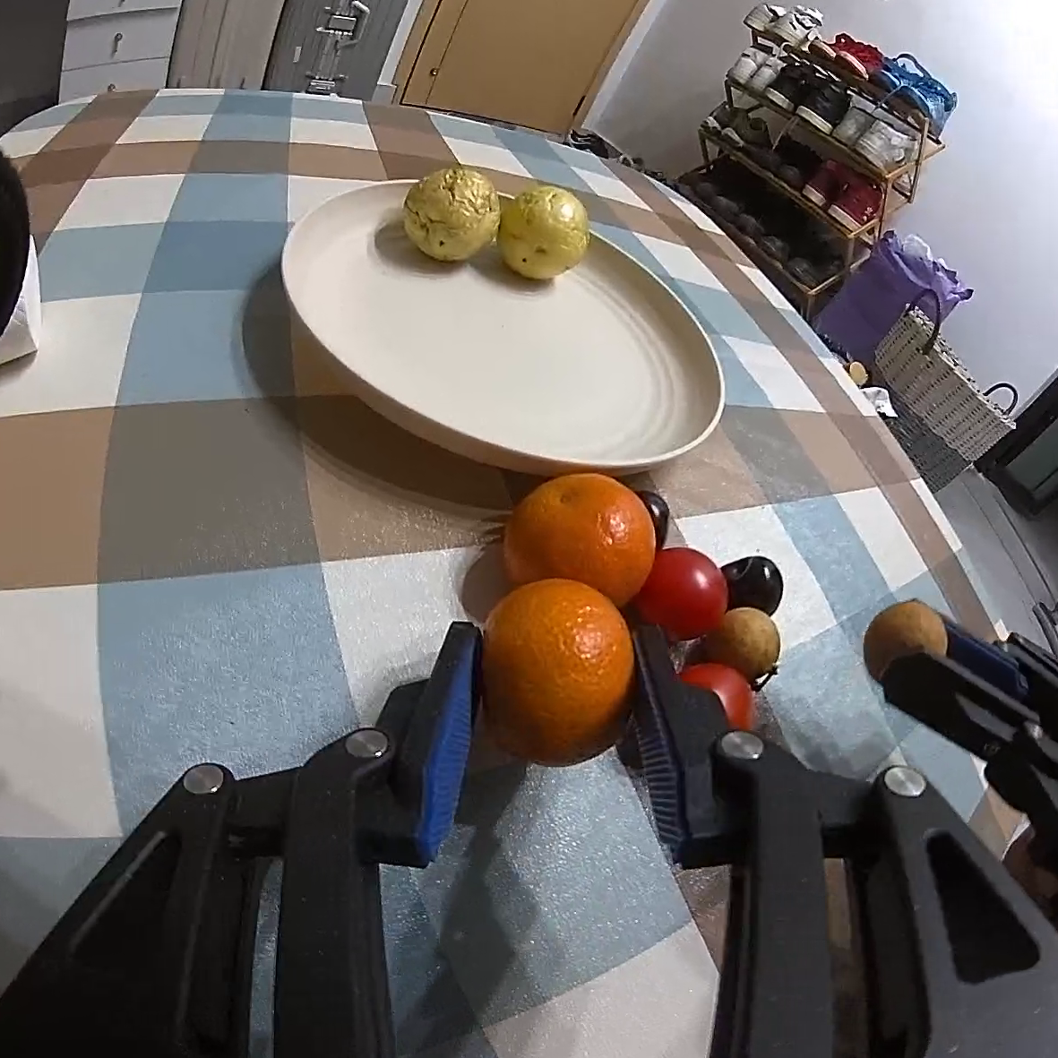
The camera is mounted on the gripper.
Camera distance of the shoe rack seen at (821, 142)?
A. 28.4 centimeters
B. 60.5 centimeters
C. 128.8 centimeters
C
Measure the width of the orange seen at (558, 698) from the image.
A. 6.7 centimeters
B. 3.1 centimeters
B
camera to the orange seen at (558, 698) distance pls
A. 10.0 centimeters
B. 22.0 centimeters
A
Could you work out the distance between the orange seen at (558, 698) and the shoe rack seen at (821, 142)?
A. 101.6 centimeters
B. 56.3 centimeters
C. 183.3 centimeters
C
